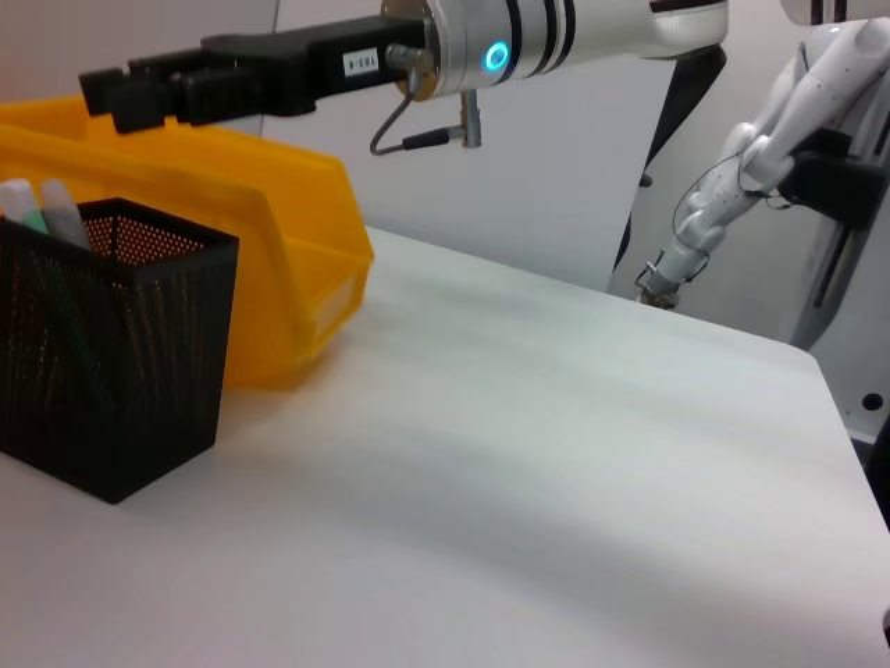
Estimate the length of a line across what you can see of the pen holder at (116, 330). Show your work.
Actual size ~ 14.5 cm
Edges: (118, 199), (118, 501)
Size in pixels = 501 - 199 = 302 px
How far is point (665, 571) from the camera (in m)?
0.41
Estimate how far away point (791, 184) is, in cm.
192.8
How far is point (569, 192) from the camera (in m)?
0.88
